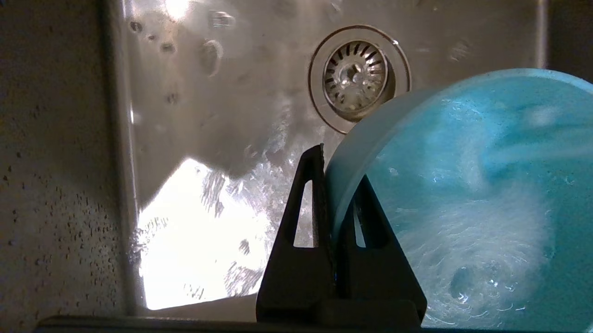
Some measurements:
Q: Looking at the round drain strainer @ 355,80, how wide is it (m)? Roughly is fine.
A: 0.07 m
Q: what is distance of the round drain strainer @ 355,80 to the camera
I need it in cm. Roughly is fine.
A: 31 cm
